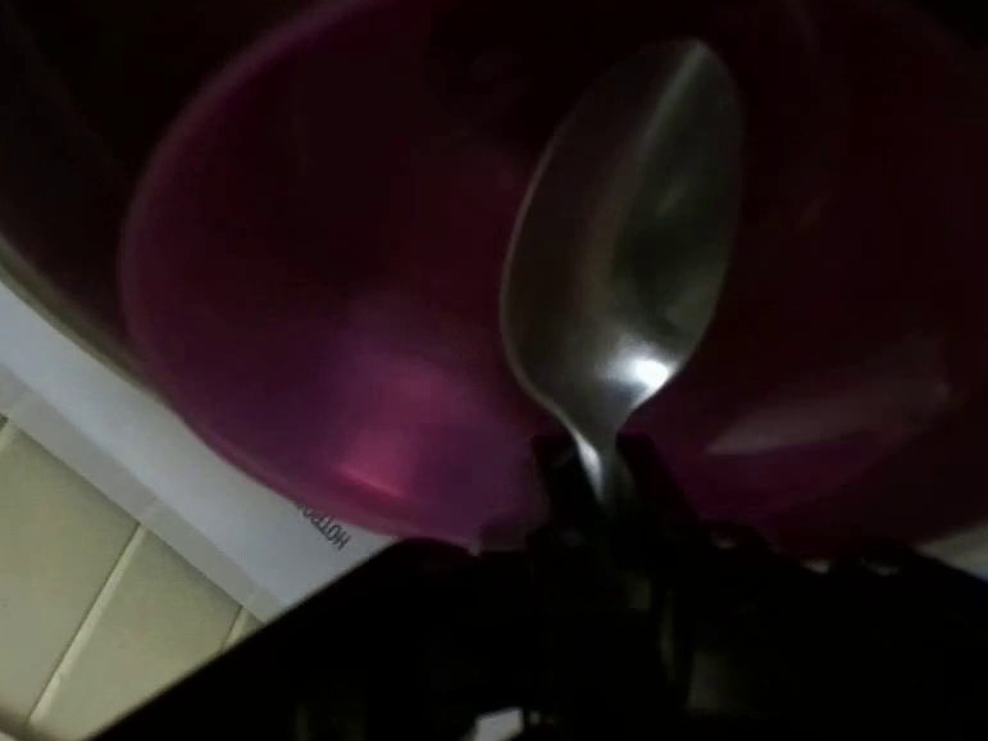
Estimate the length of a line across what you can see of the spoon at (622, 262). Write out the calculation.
True span ~ 3.5 cm
Endpoints: (516, 226), (719, 296)
Span in the image = sqrt((719 - 516)**2 + (296 - 226)**2) = 215 px
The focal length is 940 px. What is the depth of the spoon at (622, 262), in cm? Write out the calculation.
Distance from the camera = focal length * true span / span in the image = 940 * 3.5 / 215 = 15.3 cm
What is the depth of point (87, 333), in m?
0.184
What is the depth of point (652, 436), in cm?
16.6
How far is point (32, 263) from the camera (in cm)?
17.0
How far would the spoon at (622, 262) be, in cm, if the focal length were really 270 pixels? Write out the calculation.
Distance from the camera = focal length * true span / span in the image = 270 * 3.5 / 215 = 4.4 cm
